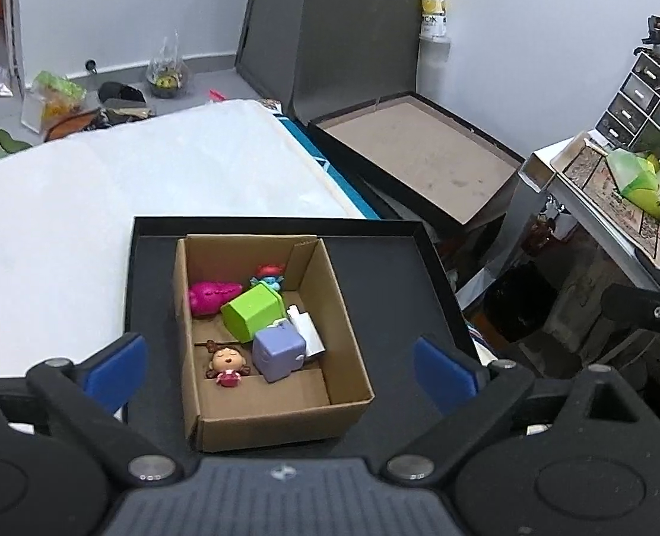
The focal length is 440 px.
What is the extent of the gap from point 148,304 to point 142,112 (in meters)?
1.080

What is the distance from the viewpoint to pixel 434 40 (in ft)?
3.349

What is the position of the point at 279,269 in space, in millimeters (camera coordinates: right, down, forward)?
(-58, 2, 512)

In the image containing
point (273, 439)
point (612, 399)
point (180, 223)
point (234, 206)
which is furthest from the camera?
point (234, 206)

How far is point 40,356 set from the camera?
16.24 inches

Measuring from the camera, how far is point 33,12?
1071 millimetres

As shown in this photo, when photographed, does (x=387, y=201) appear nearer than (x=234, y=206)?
No

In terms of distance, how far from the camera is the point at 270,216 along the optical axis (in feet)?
2.123

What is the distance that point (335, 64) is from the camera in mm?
927

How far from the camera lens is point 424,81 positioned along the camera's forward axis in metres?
1.125

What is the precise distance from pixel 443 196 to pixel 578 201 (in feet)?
1.144

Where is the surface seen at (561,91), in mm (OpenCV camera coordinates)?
(548, -392, 867)

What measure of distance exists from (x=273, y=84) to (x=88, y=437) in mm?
1782

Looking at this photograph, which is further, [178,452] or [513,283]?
[513,283]

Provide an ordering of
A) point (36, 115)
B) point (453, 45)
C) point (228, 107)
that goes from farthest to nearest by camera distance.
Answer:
point (36, 115)
point (453, 45)
point (228, 107)

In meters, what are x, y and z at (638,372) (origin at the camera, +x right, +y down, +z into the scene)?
(0.693, 0.243, 0.791)

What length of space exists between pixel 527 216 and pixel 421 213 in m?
0.192

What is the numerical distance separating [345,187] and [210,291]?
34.1 centimetres

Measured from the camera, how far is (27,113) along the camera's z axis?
1209mm

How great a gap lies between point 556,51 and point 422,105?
0.388m

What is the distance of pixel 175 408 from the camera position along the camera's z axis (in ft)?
1.412

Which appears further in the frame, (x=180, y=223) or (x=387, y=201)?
(x=387, y=201)

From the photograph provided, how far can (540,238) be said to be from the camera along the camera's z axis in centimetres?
78.0
